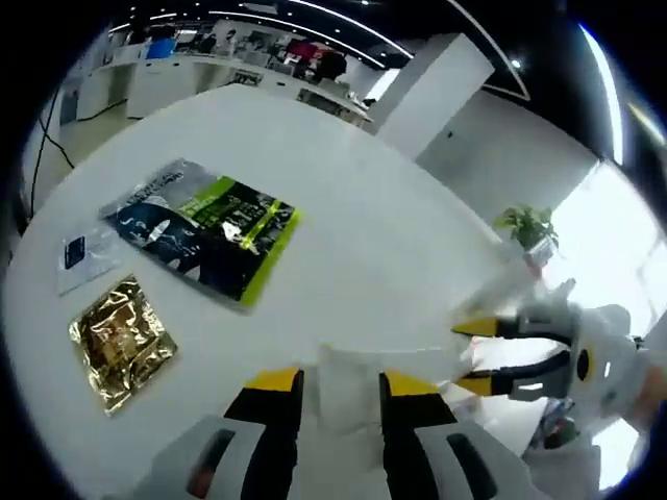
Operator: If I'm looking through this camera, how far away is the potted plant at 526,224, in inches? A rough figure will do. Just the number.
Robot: 29
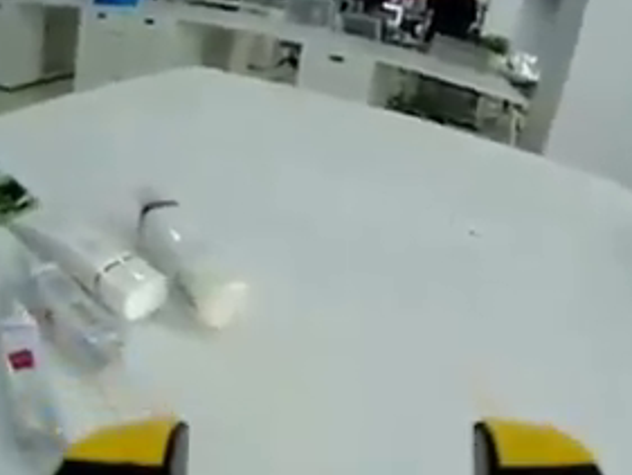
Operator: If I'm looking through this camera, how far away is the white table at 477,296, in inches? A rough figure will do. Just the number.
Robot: 17
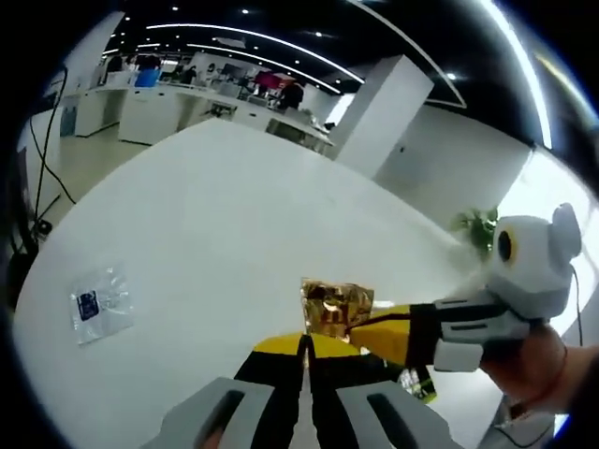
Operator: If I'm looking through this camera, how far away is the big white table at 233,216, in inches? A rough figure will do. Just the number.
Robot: 10
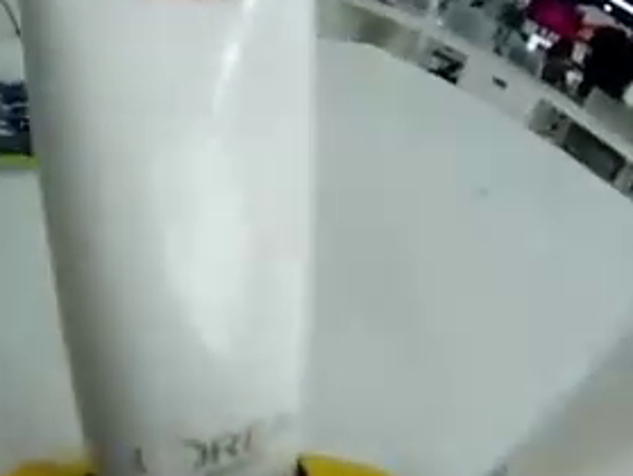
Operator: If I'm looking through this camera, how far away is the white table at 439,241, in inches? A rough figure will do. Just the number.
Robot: 13
